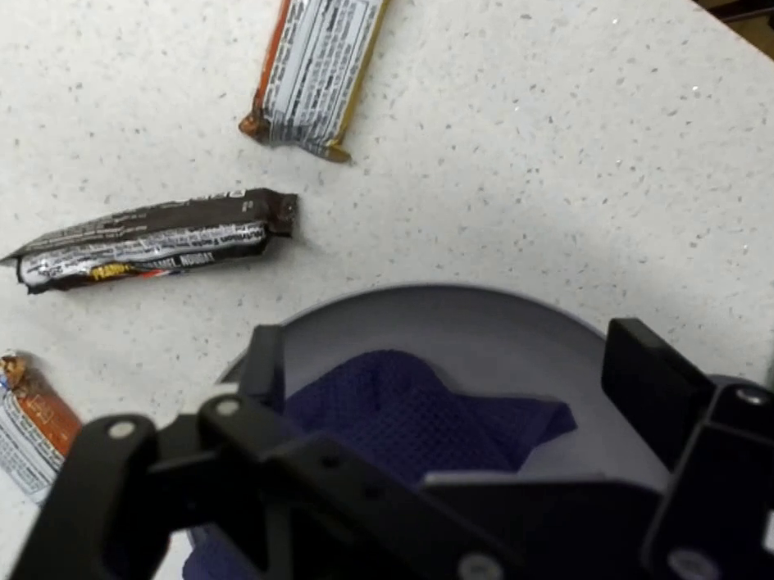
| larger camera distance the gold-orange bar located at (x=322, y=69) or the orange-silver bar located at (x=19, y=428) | The orange-silver bar |
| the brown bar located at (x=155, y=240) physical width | 1.2 inches |
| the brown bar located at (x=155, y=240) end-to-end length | 5.1 inches |
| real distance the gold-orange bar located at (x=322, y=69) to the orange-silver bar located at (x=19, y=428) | 9.1 inches |
